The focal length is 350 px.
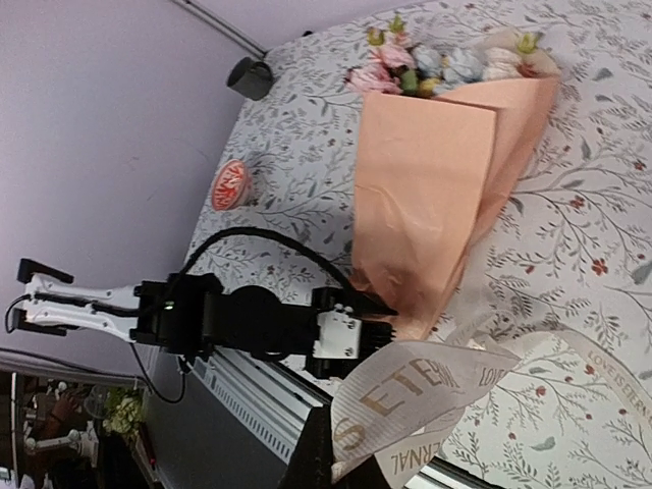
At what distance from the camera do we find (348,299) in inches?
14.38

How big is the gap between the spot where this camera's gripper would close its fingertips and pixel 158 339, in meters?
0.278

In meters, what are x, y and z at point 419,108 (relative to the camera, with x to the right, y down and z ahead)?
(0.102, -0.150, 0.359)

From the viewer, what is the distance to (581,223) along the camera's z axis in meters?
0.305

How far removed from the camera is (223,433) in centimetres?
58.4

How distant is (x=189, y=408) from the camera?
68.0 cm

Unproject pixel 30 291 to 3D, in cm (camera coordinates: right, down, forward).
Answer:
(-36.2, 5.9, 31.1)

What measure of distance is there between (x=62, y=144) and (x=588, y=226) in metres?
0.978

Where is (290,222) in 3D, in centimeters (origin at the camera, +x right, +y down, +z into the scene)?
(-6.5, -3.6, 61.0)

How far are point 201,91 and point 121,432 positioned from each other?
3.318ft

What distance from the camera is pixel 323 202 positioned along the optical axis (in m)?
0.570

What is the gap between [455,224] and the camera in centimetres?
35.3

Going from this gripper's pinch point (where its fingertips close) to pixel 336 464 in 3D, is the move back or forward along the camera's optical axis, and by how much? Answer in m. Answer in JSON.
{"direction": "back", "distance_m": 0.027}

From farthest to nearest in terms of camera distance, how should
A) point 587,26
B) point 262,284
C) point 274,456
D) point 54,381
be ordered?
point 54,381 > point 262,284 > point 274,456 > point 587,26

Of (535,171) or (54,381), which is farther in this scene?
(54,381)

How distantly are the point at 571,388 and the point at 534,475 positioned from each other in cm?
10.0

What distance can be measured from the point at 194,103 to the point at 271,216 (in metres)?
0.460

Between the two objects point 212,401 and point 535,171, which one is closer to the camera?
point 535,171

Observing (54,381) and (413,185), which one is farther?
(54,381)

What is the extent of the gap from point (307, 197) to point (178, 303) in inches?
13.05

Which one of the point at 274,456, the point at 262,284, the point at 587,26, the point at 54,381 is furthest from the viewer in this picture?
the point at 54,381

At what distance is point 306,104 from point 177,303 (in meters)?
0.510

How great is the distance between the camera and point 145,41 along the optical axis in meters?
0.705

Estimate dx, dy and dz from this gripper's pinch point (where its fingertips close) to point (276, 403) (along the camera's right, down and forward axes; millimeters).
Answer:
(-84, 207, 423)

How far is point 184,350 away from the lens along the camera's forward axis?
31.9 centimetres

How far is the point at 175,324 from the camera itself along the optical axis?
312 mm

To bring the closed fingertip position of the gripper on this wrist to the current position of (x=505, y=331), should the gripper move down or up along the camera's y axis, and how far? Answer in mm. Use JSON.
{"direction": "down", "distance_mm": 43}
